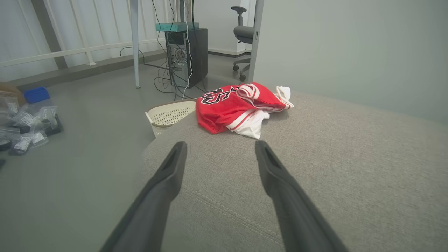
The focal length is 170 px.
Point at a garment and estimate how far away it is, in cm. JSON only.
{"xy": [233, 107], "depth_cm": 34.3}
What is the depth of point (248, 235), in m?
0.21
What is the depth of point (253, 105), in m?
0.34
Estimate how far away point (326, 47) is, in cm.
68.8
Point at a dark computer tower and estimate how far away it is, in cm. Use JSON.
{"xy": [177, 46], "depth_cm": 127.6}
